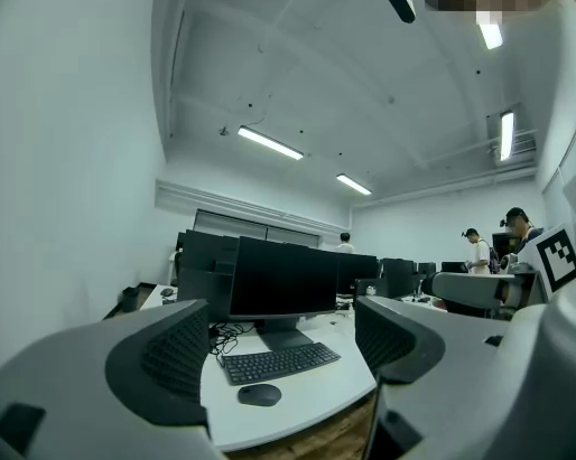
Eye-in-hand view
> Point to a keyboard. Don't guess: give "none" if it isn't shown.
column 279, row 363
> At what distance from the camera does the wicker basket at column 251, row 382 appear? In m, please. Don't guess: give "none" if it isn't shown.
none
